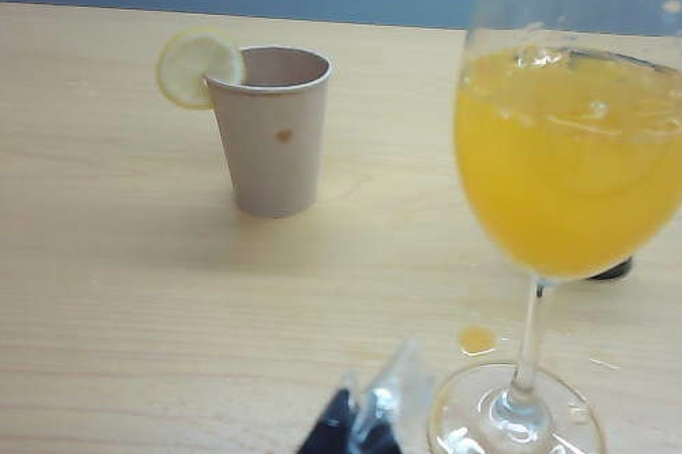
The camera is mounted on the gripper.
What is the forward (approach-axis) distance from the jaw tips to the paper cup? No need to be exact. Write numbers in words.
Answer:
two hundred sixty-three millimetres
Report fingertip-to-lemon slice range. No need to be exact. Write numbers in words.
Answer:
two hundred ninety-seven millimetres
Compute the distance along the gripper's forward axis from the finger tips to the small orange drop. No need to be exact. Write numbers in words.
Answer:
one hundred sixty-nine millimetres
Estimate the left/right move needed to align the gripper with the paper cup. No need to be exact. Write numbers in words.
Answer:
left by seventy-six millimetres
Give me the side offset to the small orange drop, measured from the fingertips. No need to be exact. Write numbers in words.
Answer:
right by thirty-eight millimetres
